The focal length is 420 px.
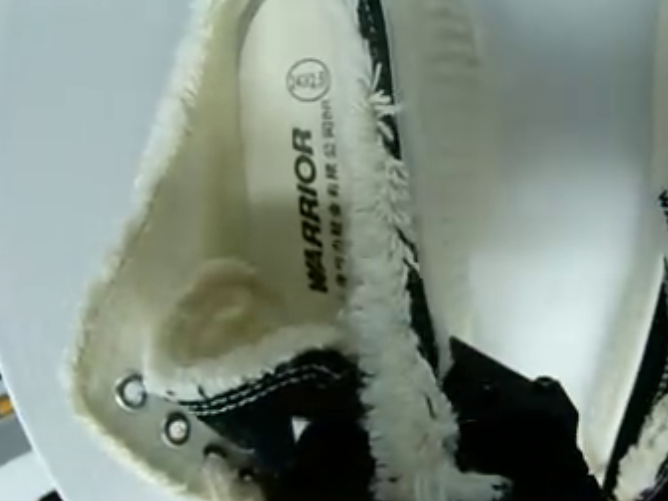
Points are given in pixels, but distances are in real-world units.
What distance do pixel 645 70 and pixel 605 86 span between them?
0.01 meters

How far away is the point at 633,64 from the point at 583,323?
0.301 ft

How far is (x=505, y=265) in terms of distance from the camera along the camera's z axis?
140mm

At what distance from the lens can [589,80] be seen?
0.11 meters

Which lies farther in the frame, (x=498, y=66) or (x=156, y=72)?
(x=156, y=72)

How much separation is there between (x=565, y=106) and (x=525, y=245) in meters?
0.05

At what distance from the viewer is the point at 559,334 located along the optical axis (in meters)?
0.13

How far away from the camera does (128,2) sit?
0.13m

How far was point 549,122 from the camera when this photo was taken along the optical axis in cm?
12.0

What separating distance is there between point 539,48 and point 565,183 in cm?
4.7

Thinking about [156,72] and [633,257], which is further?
[156,72]

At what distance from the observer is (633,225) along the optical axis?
0.11 m

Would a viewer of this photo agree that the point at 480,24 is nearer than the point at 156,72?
Yes

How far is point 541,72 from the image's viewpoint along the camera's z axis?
117 millimetres

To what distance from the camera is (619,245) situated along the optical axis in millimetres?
116

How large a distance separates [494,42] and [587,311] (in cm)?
10.1

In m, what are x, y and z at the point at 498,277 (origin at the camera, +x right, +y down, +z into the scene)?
(0.058, 0.011, 0.143)

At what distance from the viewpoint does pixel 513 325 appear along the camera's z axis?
144 millimetres

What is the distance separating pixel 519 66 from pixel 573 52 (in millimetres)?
19

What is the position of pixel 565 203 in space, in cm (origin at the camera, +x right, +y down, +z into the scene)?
(7.6, -1.4, 12.3)

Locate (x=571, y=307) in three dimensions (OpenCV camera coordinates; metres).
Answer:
(0.081, 0.022, 0.130)
